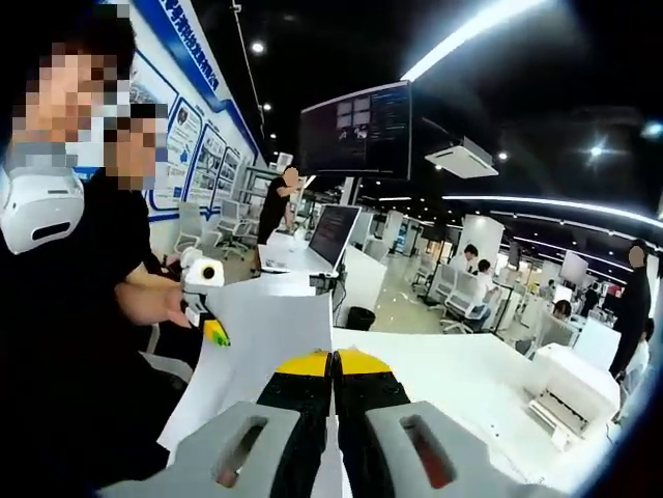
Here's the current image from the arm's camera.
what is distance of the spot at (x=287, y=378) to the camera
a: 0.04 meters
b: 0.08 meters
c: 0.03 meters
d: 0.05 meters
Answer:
b
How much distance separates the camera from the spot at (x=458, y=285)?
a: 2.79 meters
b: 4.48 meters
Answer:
a
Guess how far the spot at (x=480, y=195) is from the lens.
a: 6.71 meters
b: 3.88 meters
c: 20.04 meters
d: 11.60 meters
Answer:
b
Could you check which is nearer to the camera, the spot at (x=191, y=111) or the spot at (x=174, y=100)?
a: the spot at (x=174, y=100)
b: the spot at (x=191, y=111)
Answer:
a
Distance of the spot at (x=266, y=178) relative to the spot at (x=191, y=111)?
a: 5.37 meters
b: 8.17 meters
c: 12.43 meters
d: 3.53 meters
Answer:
d
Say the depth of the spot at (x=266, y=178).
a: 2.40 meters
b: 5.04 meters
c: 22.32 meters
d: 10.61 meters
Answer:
b
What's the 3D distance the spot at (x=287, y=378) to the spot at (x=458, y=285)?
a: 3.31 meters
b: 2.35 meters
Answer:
a
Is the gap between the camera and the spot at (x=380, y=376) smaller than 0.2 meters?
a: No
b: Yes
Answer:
b
